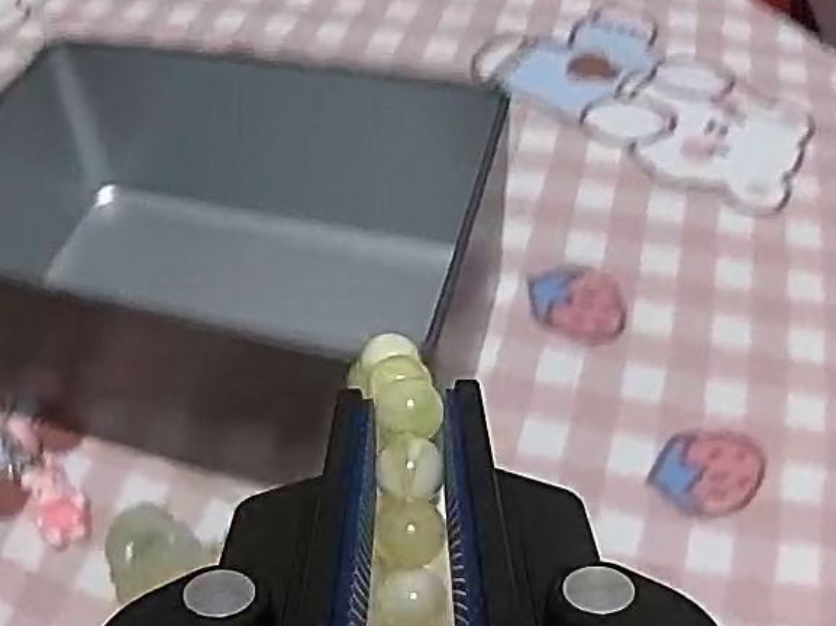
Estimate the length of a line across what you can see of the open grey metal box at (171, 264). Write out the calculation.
Physical size ≈ 11.4 cm
Opposite edges: (119, 443), (233, 55)
Apparent size = √((233 - 119)² + (443 - 55)²) = 404 px
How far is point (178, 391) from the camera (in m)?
0.202
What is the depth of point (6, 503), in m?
0.222
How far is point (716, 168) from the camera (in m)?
0.308
